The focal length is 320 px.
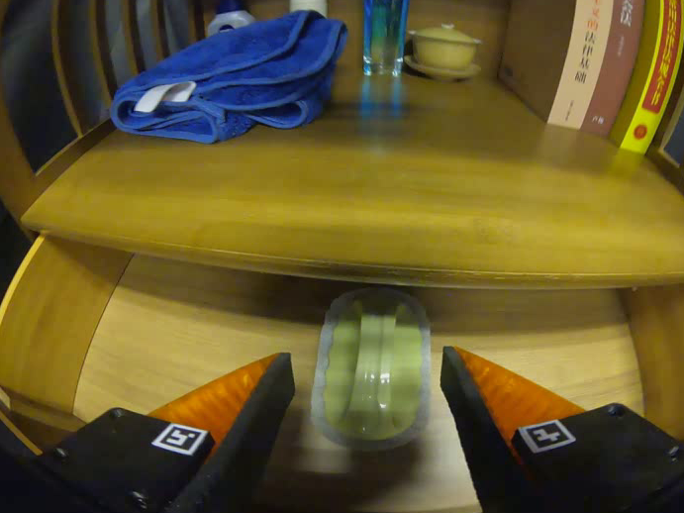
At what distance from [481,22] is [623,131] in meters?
0.239

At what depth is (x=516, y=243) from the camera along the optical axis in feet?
0.445

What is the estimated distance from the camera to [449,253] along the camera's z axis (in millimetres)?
135

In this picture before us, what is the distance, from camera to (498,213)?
15.0 cm

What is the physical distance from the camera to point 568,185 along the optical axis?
0.166 metres

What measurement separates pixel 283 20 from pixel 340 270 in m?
0.233

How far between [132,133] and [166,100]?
9.1 centimetres

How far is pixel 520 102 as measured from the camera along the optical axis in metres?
0.272

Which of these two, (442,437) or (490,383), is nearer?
(490,383)

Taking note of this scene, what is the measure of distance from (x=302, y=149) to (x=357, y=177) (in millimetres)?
52

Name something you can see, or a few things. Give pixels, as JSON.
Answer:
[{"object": "pulled-out drawer", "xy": [46, 328]}, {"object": "clear-lidded green container", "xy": [372, 367]}]

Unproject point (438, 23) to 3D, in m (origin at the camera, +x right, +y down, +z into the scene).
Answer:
(0.113, -0.333, 0.290)

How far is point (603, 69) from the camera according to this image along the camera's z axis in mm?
167

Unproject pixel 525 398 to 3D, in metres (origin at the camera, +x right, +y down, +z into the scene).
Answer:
(0.062, 0.059, 0.090)

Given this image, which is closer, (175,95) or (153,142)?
(175,95)

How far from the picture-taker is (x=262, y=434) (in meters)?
0.099

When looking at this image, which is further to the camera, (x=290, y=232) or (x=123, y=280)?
(x=123, y=280)

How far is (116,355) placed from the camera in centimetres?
21.7
